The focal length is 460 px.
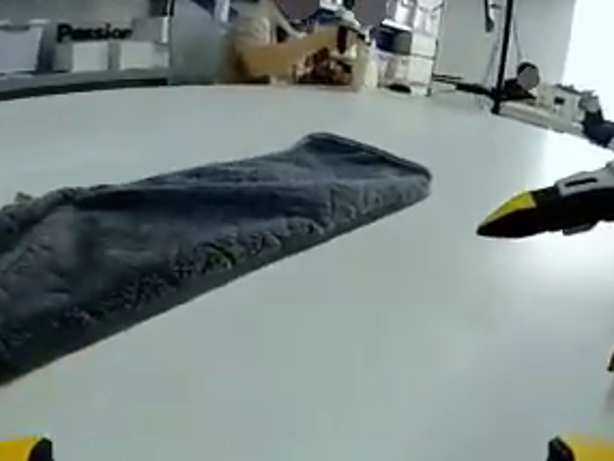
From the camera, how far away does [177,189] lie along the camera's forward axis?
1.085ft

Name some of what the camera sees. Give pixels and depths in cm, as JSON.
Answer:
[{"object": "towel", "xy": [7, 288], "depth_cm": 17.8}]

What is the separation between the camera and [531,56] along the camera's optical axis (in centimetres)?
522.3

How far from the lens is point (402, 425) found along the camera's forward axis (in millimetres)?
174

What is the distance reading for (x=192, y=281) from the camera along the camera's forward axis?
0.24m

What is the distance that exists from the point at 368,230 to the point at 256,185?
9.7cm

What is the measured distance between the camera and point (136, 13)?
268.0 cm

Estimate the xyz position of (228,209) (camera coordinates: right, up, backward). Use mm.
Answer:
(-57, 16, -324)

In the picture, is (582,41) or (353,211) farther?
(582,41)

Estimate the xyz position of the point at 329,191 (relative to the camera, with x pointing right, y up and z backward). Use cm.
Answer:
(1.8, 3.1, -36.4)

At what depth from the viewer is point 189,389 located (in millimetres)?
180

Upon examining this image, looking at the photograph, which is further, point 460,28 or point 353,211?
point 460,28

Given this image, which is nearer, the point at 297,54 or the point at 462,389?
the point at 462,389

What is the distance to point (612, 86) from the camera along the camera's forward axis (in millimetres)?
4514

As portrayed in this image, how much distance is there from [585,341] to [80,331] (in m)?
0.29

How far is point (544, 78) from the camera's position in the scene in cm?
514.8

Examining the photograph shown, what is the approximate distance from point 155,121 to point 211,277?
0.53 metres

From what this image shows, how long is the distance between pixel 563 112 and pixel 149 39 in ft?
9.71
